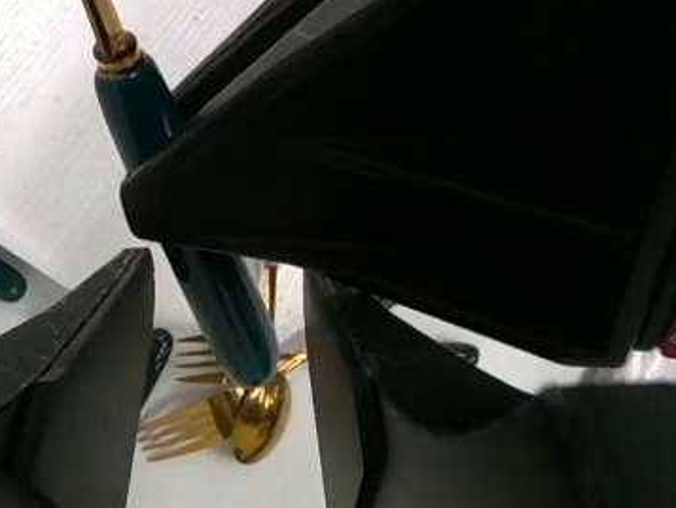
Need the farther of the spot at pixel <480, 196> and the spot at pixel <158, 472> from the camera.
The spot at pixel <158, 472>.
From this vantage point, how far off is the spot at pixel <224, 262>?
0.144 metres.
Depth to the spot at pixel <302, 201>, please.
0.113 metres.
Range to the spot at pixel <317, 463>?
0.403 metres.
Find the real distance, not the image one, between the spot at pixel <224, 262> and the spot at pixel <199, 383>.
0.234 metres.
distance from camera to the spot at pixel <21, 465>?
0.069 metres.
